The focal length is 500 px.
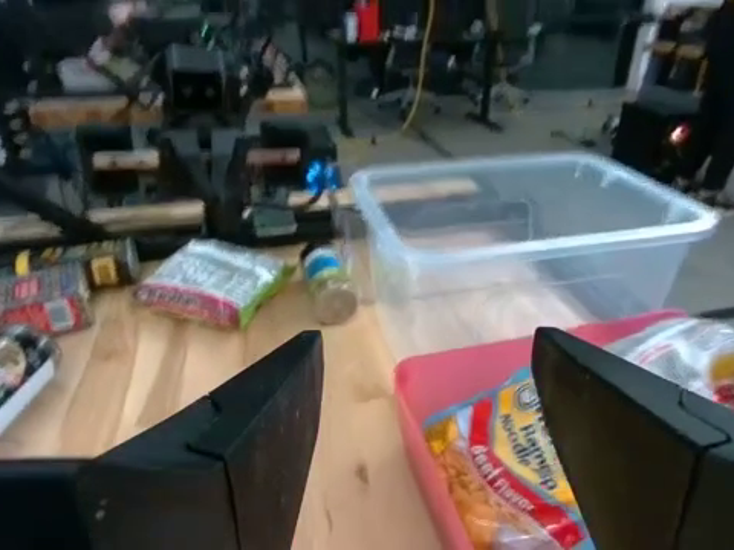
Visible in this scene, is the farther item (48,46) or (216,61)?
(48,46)

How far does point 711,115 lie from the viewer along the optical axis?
2.498 m

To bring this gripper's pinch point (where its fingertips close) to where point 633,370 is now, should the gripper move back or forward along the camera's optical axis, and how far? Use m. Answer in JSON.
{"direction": "back", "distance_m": 0.023}

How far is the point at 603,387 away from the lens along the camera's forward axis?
8.4 centimetres

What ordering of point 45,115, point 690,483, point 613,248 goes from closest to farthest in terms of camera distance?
point 690,483 < point 613,248 < point 45,115

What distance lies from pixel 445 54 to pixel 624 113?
1622 mm

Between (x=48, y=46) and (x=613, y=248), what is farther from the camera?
(x=48, y=46)

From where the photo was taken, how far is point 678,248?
1.185ft

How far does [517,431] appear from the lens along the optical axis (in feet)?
0.989

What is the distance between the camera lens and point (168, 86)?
41.9 cm

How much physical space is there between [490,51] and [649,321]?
4.193m

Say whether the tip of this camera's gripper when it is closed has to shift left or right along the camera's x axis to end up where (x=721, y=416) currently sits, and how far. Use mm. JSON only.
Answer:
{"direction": "right", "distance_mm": 33}

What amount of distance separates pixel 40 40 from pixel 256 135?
160.9 centimetres

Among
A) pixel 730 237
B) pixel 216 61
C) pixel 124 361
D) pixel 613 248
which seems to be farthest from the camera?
pixel 730 237

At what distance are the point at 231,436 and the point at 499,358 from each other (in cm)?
32.9

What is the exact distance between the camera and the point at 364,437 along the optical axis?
380 mm

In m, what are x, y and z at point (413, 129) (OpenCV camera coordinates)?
(0.360, -1.115, 3.828)

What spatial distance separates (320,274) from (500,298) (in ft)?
0.689

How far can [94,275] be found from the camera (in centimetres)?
55.6

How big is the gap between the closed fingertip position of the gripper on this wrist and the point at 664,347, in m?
0.245

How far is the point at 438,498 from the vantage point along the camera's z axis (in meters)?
0.280

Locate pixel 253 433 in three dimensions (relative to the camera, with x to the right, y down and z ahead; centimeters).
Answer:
(-1.5, 2.1, 6.8)

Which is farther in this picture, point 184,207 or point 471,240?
point 184,207

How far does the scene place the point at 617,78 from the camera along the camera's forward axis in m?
4.471

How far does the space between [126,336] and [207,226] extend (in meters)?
0.190

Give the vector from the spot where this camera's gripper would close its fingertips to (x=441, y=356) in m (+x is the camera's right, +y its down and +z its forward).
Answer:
(0.037, 0.041, 0.251)

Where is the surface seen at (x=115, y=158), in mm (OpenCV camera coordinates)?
(-204, -95, 419)
